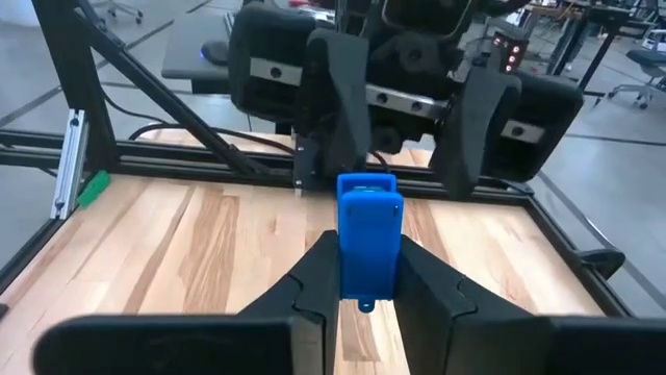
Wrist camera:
need width of the blue stapler
(Unit: cm) Return JSON.

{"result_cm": 1.6}

What's the distance to the blue stapler from the camera position in cm? Return JSON.

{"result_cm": 9.2}

